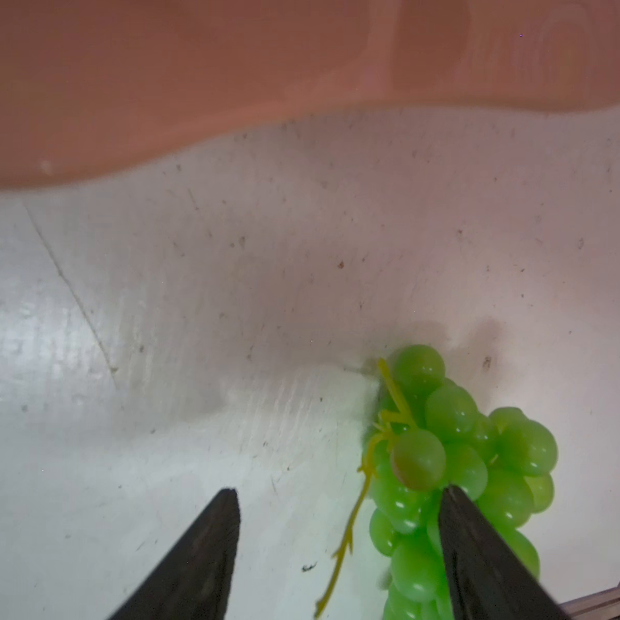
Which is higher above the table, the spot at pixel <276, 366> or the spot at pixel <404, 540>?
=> spot at pixel <404, 540>
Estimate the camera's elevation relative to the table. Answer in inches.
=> 4
